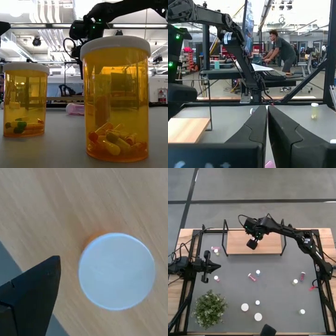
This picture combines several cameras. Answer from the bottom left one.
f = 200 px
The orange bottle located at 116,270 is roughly 4.4 centimeters across.
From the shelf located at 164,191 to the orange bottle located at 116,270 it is 10.1 centimeters.
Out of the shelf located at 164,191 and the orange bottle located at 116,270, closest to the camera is the orange bottle.
